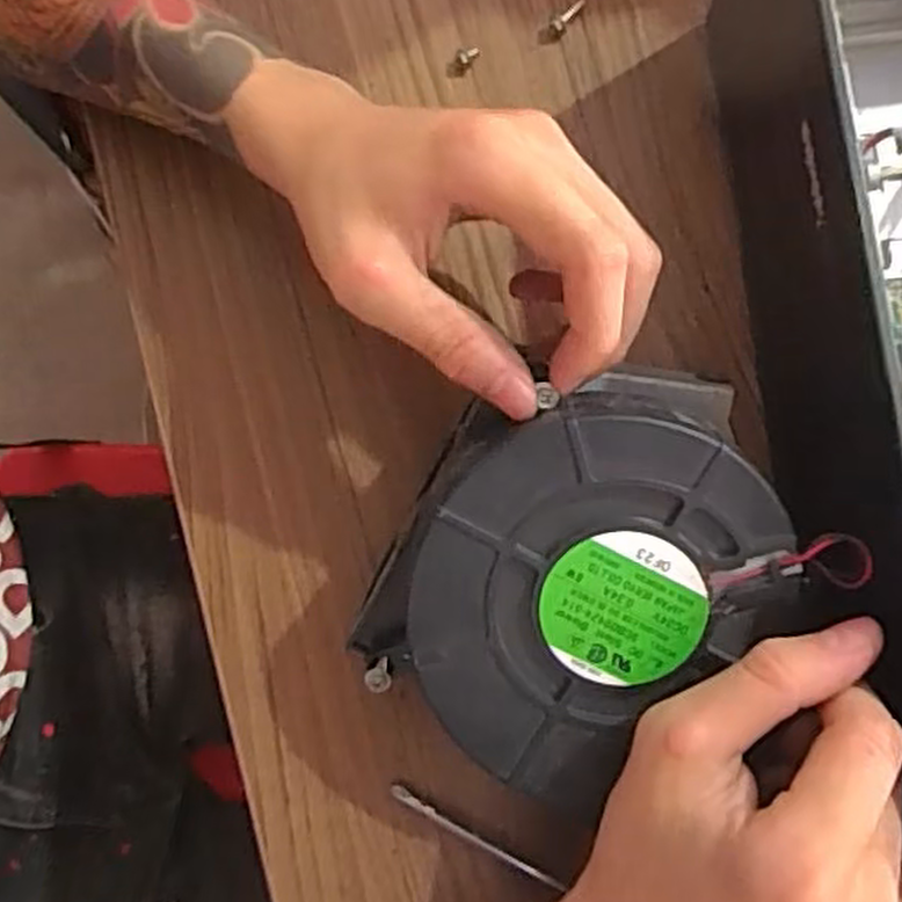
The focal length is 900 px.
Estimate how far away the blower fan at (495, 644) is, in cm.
27.5
